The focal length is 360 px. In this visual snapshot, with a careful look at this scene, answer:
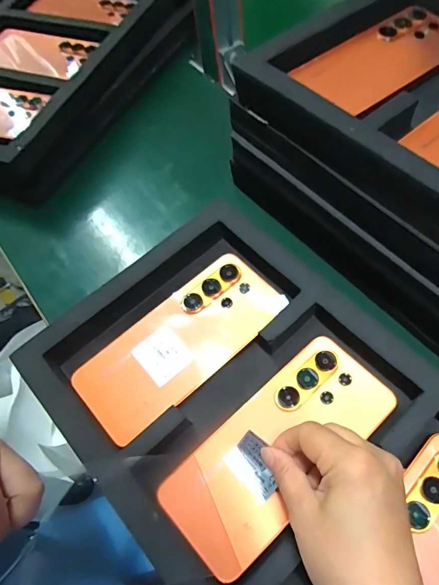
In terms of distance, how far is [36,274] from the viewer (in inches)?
16.42

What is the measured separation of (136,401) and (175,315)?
74 mm

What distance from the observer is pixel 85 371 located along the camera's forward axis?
28.7 centimetres

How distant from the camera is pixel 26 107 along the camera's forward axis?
0.482 m

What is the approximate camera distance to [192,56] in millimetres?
560

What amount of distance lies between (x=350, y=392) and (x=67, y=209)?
38.2 centimetres

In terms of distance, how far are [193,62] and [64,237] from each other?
314mm

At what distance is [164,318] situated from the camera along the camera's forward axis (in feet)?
0.982

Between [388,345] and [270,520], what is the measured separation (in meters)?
0.145

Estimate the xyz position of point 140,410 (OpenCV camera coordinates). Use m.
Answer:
(-0.059, 0.091, 0.266)

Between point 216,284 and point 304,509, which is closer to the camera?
point 304,509

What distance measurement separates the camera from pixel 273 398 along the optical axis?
251mm

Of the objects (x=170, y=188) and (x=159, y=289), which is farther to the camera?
(x=170, y=188)

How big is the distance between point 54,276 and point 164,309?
6.82 inches

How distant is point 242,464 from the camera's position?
0.231m

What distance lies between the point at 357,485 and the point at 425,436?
9.9 centimetres

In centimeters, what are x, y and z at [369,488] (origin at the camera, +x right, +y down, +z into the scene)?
(7.3, 9.6, 15.5)

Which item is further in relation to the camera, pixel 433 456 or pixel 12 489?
pixel 433 456

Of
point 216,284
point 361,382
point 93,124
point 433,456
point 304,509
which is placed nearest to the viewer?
point 304,509

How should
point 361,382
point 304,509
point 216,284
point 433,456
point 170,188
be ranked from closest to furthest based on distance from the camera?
point 304,509
point 433,456
point 361,382
point 216,284
point 170,188

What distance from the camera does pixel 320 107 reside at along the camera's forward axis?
27.9 cm

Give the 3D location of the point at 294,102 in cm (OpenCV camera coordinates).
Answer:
(5.8, -13.9, 29.2)

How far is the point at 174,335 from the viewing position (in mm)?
291
